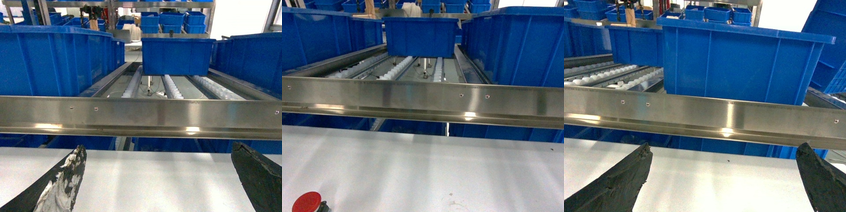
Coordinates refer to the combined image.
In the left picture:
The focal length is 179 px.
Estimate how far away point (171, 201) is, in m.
0.369
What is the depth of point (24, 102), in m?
0.395
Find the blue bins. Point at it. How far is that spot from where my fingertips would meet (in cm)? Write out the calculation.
Where the fingertips would meet: at (160, 150), depth ≈ 10.0 cm
Blue bins: at (53, 60), depth ≈ 37.1 cm
Ahead = object depth − fingertip depth = 37.1 − 10.0 = 27.1 cm
Right of the fingertips ≈ -20.0 cm
Down from the fingertips ≈ -12.7 cm
Straight-line distance = √(ahead² + right² + down²) = √(27.1² + (-20.0)² + (-12.7)²) = 36.0 cm
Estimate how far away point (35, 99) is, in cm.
39.1
